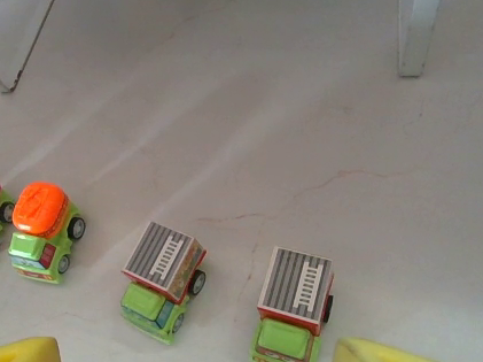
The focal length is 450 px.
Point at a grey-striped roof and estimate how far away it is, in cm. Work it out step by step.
Location: (298, 276)
Endpoints: (288, 314), (305, 254)
Span in the image = √((305 - 288)² + (314 - 254)²) = 62 px
Actual span ≈ 2.6 cm
Distance from the camera = focal length · actual span / span in the image = 450 · 2.6 / 62 = 18.9 cm
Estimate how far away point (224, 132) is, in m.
0.276
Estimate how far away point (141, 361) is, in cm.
22.6
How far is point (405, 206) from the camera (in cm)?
22.8
